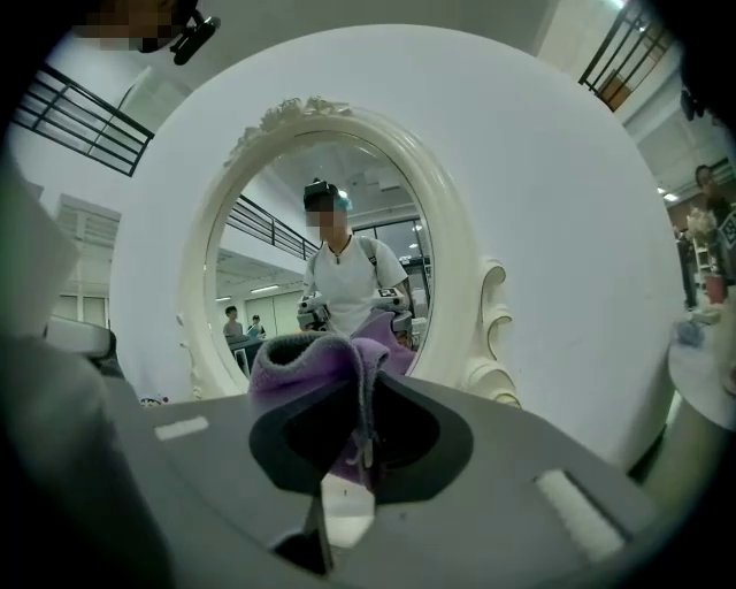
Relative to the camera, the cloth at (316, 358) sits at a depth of 83 mm.
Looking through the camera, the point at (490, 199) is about 198 mm away.
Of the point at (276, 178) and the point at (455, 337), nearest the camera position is the point at (455, 337).
